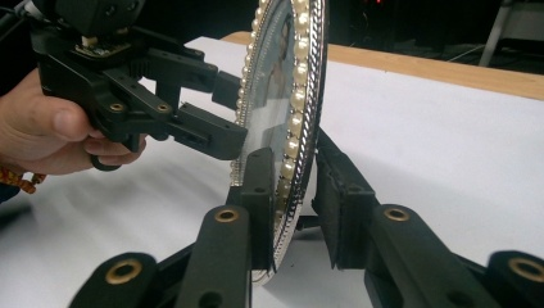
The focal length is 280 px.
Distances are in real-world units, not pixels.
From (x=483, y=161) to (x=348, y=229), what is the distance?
224 millimetres

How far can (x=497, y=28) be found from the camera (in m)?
1.299

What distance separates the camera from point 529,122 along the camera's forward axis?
261 mm

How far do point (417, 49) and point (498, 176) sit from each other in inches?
72.65

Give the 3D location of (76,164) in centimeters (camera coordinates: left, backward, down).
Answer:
(15.9, -22.6, 0.9)

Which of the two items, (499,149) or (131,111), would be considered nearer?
(131,111)

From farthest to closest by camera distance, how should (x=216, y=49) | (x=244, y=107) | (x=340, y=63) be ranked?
(x=216, y=49)
(x=340, y=63)
(x=244, y=107)

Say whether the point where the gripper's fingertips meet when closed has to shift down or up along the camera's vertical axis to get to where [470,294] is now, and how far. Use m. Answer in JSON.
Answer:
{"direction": "down", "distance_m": 0.017}

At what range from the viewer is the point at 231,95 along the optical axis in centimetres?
21.5

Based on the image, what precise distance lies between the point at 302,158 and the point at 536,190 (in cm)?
22.5

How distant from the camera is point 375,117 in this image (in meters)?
0.297

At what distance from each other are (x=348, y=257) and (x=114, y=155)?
201 millimetres

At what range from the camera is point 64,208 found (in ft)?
0.849

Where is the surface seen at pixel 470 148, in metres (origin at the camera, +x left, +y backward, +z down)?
(-0.177, -0.247, -0.005)

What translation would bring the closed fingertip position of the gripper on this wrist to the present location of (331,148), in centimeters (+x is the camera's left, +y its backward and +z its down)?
(-1.3, 1.3, -0.9)

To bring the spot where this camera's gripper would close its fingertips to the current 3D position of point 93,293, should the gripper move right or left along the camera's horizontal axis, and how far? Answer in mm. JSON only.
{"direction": "left", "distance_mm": 41}

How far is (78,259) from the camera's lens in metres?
0.215

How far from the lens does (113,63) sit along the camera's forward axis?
17.2 cm

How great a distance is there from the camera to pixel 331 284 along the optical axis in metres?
0.176

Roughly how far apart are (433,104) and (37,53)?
0.338 m

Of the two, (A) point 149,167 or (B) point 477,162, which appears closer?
(B) point 477,162

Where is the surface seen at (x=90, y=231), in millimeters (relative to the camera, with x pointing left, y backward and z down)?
(153, -234, 66)

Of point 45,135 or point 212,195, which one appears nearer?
point 45,135

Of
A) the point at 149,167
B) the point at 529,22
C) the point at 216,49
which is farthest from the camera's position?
the point at 529,22

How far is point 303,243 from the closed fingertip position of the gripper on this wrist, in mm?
106

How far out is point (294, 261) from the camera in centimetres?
19.1

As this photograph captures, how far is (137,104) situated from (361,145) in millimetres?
196
